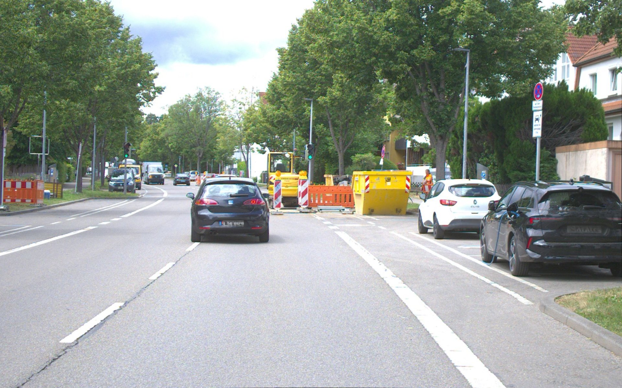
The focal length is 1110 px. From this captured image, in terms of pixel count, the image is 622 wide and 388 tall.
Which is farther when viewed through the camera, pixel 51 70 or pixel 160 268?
pixel 51 70

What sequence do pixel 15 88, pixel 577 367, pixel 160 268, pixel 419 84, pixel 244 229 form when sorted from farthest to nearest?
1. pixel 419 84
2. pixel 15 88
3. pixel 244 229
4. pixel 160 268
5. pixel 577 367

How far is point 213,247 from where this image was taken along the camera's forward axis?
23270 mm

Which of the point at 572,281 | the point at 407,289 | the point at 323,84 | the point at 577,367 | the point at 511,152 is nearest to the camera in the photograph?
the point at 577,367

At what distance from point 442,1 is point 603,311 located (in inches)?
1233

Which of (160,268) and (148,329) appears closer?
(148,329)

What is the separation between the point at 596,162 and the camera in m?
39.3

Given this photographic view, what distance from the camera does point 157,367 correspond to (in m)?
8.91

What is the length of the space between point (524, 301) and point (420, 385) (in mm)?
5648

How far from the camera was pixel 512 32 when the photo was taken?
134 feet

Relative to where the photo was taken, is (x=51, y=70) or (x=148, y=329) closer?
(x=148, y=329)

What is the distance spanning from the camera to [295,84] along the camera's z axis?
71.0 m

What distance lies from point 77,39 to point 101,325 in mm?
31298

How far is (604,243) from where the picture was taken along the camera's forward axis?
1587cm

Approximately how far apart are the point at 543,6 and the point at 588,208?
25681mm

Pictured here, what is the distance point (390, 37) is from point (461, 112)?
451 centimetres

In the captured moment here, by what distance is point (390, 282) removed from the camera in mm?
15950

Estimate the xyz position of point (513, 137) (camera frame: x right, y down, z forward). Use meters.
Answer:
(8.36, -2.14, 45.26)

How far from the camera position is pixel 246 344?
32.7 feet

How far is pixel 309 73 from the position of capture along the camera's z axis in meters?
71.6

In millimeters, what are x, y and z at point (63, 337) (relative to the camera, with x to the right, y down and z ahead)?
(-2306, 1379, 10406)

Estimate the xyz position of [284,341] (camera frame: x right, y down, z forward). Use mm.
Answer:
(-227, 1385, 10171)

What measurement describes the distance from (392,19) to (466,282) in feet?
84.0
